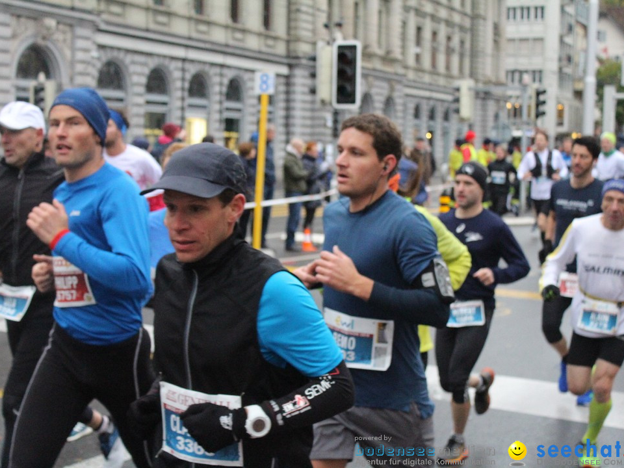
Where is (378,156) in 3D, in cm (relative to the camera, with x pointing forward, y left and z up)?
(369, -28, 33)

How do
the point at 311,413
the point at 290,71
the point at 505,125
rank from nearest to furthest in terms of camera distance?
the point at 311,413, the point at 290,71, the point at 505,125

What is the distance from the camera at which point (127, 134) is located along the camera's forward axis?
3021cm

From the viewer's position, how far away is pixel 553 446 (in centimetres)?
562

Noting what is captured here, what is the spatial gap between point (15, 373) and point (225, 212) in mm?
1986

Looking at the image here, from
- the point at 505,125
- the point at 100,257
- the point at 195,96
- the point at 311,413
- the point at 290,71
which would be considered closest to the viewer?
the point at 311,413

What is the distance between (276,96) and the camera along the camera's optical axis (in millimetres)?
40774

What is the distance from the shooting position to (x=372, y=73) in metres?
50.6

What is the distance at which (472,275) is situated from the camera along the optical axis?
5.74m

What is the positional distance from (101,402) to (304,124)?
126 ft

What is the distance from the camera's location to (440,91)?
6204cm

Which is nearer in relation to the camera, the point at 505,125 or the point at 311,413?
the point at 311,413

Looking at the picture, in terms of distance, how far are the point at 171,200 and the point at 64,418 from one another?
146 cm

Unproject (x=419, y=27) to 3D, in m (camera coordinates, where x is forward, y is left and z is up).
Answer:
(59.72, -7.33, 14.07)

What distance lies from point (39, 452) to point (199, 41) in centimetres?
3284

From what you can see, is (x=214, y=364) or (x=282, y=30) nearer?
(x=214, y=364)

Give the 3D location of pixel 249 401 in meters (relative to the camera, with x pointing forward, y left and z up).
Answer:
(2.51, 0.18, -0.48)

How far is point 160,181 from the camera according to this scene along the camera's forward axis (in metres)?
2.50

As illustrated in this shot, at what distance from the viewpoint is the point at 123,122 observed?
7282 mm

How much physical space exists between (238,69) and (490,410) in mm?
32638

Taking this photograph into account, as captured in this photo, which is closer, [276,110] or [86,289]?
[86,289]

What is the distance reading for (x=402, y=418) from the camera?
355cm

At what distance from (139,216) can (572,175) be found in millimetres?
5113
